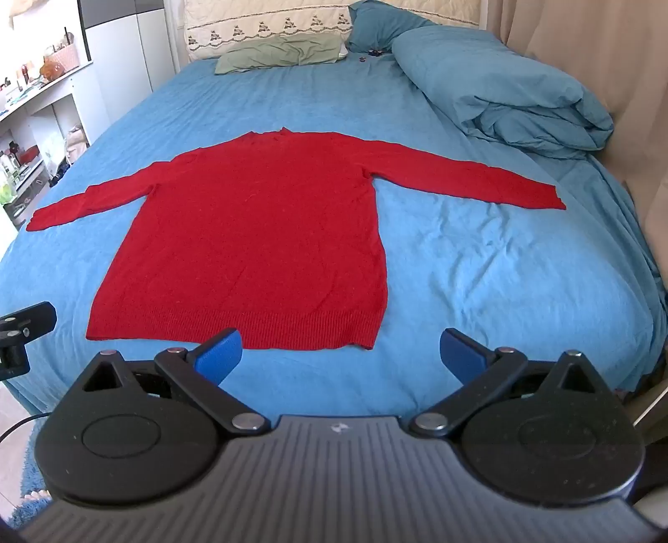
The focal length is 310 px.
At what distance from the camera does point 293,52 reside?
125.7 centimetres

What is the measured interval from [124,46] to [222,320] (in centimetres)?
152.7

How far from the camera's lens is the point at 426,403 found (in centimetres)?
29.7

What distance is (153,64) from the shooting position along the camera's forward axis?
119.8cm

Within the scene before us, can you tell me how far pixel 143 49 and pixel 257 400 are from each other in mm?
1767

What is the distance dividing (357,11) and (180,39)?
1.09 m

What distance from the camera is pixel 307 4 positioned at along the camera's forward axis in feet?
4.10

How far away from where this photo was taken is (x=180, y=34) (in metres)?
1.31

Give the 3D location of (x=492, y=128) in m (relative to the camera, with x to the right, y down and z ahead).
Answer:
(0.375, -0.349, 0.650)

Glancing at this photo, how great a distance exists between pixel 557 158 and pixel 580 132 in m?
0.12

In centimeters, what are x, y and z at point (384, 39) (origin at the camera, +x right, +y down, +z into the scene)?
(23.4, -123.1, 131.5)

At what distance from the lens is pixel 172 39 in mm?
1302

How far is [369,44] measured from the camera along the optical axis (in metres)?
1.35

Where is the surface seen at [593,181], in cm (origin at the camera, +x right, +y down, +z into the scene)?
(67.5, -23.6, 59.9)

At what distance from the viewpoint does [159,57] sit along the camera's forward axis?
4.060 feet

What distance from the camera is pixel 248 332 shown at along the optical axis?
350 millimetres
